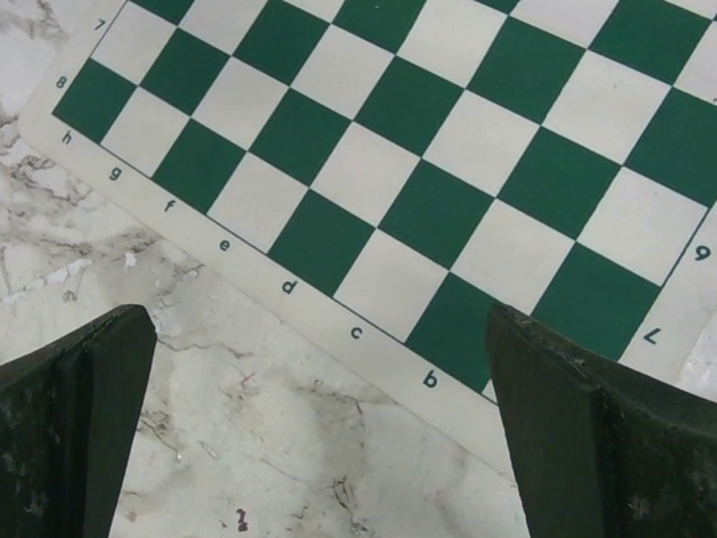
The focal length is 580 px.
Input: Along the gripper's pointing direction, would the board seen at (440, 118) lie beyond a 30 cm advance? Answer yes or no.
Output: No
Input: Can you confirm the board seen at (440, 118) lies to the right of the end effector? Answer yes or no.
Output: Yes
